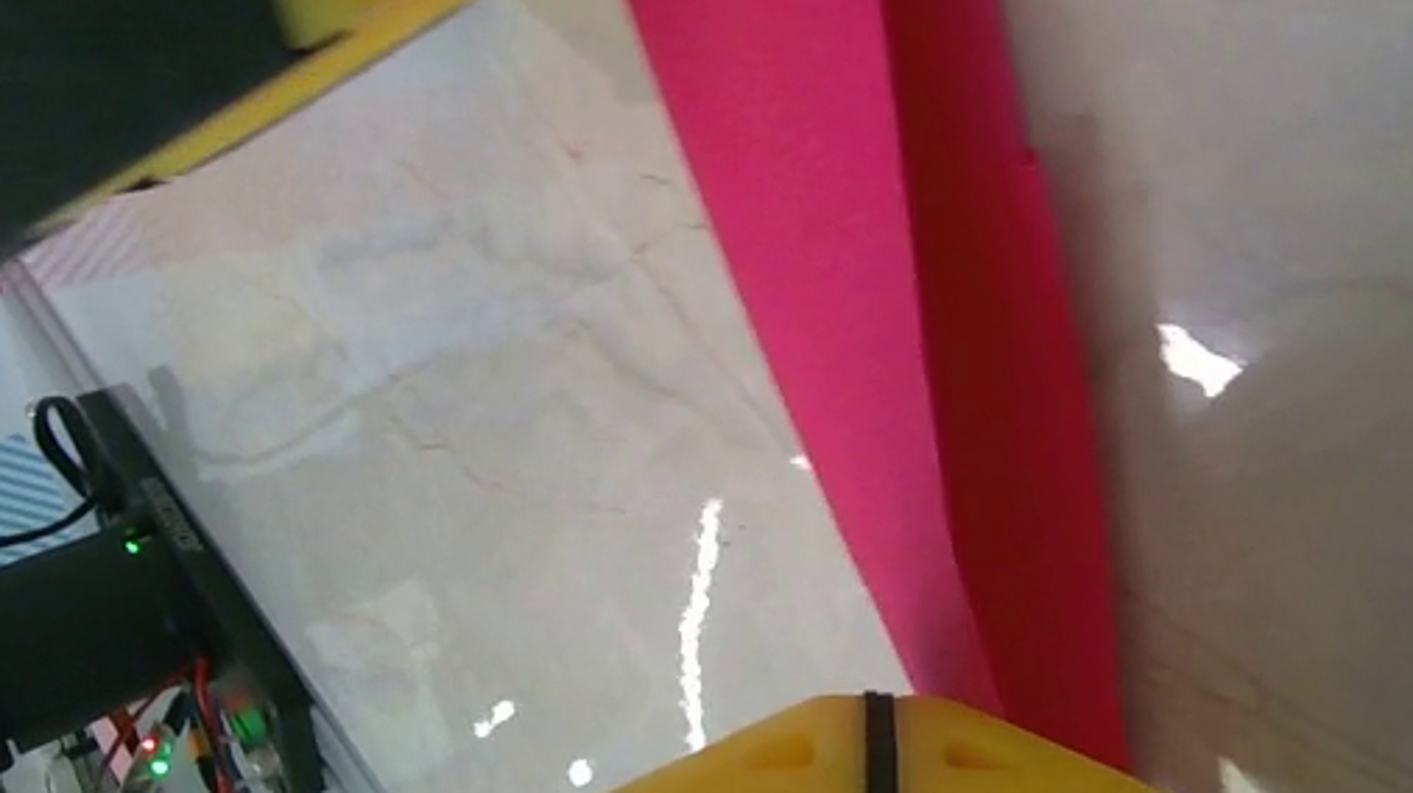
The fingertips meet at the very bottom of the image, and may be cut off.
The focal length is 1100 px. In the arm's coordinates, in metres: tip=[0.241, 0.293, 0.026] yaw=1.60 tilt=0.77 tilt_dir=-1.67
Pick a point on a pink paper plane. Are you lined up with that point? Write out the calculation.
Pink paper plane: pixel (825, 174)
Spot straight below the gripper: (958, 702)
Gap right in the image ≈ -0.017 m
Gap up in the image ≈ 0.047 m
Image right, in the arm's axes = (cos(yaw), sin(yaw)) = (cos(1.60), sin(1.60)) = (-0.029, 1.000)
Image up, in the arm's axes = (-sin(yaw), cos(yaw)) = (-1.000, -0.029)
Move = gap right × image right + gap up × image up = -0.017 × (-0.029, 1.000) + 0.047 × (-1.000, -0.029) = (-0.047, -0.018) m
Target = tip + move = (0.241, 0.293) + (-0.047, -0.018) = (0.194, 0.275) m
Length of the move = √((-0.047)² + (-0.018)²) = 0.050 m
Lined up (within 0.02 m)? 0.050 ≥ 0.02, so no
